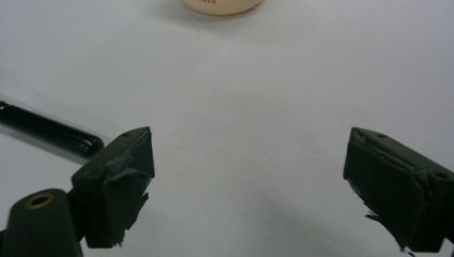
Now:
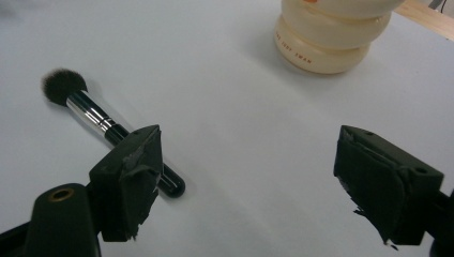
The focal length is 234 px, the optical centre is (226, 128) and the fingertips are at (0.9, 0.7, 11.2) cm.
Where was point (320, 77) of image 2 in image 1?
[232, 18]
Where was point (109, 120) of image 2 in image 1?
[1, 104]
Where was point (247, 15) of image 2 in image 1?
out of view
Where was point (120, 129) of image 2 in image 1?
[18, 109]
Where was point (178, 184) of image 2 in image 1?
[93, 142]
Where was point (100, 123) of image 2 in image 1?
out of view
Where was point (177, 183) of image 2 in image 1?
[91, 141]
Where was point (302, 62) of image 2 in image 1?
[207, 5]
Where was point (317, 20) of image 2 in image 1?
out of view
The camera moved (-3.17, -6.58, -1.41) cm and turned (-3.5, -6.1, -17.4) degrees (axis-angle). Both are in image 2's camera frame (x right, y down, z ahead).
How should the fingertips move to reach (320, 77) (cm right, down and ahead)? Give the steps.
Match in image 1: (232, 18)
Lens distortion: small
Without the rotation = (232, 18) rotated by (3.5, 6.1, 17.4) degrees = (294, 9)
Shift in y = 9 − 77 = -68 px
Pixels from centre = 9 − 128 = -119 px
Depth = (focal length × move down − pixels from centre × move ahead) / shift = (234 × (-6.58) − (-119) × (-1.41)) / (-68) = (-1539.72 − 167.79) / (-68) = -1707.51 / (-68) = 25.1 cm
Right of the camera = (x − centre x) × depth / focal length = (320 − 226) × 25.1 / 234 = 10.1 cm
Down from the camera = (y − centre y) × depth / focal length = (77 − 128) × 25.1 / 234 = -5.5 cm
From the fingertips = (right, down, depth) − fingertips = (10.1, -5.5, 25.1) − (0.9, 0.7, 11.2) = (9.2, -6.2, 13.9) cm
Between the fingers? no
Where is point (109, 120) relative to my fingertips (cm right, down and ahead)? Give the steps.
Match in image 1: (1, 104)
Lens distortion: small
Without the rotation = (1, 104) rotated by (3.5, 6.1, 17.4) degrees = (59, 34)
Shift in y = 34 − 120 = -86 px
Pixels from centre = 34 − 128 = -94 px
Depth = (focal length × move down − pixels from centre × move ahead) / shift = (234 × (-6.58) − (-94) × (-1.41)) / (-86) = (-1539.72 − 132.54) / (-86) = -1672.26 / (-86) = 19.4 cm
Right of the camera = (x − centre x) × depth / focal length = (109 − 226) × 19.4 / 234 = -9.7 cm
Down from the camera = (y − centre y) × depth / focal length = (120 − 128) × 19.4 / 234 = -0.7 cm
From the fingertips = (right, down, depth) − fingertips = (-9.7, -0.7, 19.4) − (0.9, 0.7, 11.2) = (-10.6, -1.4, 8.2) cm
Between the fingers? no
